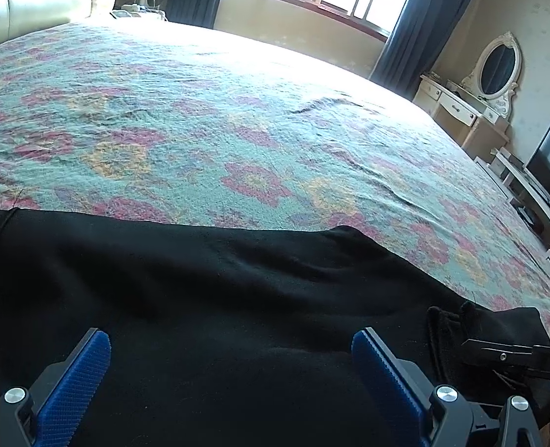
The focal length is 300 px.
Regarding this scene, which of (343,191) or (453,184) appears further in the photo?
(453,184)

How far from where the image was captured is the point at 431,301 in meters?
0.26

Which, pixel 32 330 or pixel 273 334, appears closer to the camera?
pixel 32 330

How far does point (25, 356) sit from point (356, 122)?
0.76 metres

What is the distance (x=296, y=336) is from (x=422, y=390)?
133 millimetres

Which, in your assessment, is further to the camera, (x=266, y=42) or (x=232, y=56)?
(x=266, y=42)

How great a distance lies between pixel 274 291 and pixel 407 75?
3555mm

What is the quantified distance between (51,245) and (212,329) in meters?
0.11

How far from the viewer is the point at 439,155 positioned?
2.773 ft

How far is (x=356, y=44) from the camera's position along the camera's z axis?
288.2cm

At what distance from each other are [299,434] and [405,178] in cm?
49.9

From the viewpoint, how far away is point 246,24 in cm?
267.1

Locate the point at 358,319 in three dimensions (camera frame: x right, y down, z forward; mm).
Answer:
(67, 72, 219)

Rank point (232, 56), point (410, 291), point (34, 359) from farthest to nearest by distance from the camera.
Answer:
point (232, 56) > point (410, 291) > point (34, 359)

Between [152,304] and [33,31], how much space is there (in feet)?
3.98

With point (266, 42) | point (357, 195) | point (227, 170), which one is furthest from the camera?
point (266, 42)

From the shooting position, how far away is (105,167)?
0.27 metres

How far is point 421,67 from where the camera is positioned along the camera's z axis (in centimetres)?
282.5

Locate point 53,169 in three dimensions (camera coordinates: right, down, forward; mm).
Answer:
(-216, -59, 236)

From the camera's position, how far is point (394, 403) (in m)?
0.07

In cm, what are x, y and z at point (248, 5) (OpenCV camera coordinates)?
(-17.6, -229.2, 254.8)

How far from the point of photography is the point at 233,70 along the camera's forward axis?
0.70m

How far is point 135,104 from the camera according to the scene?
15.41 inches
